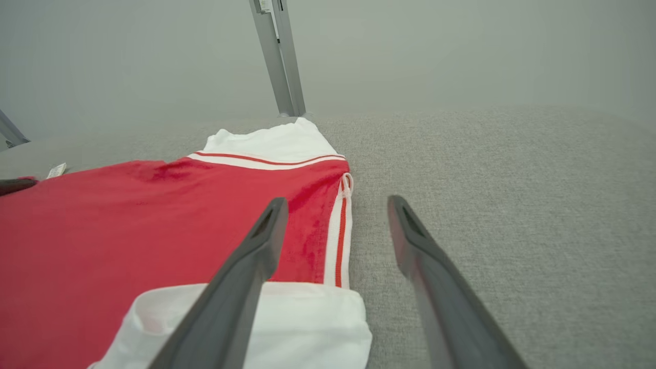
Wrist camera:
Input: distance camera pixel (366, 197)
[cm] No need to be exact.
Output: Approximately 21cm.
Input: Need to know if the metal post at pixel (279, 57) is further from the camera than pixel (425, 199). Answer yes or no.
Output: Yes.
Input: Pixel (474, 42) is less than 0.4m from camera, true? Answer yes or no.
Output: No.
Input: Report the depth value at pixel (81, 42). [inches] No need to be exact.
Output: Approximately 24in.
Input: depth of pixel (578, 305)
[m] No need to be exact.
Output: Approximately 0.13m.
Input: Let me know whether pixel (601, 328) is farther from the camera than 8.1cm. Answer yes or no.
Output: Yes.
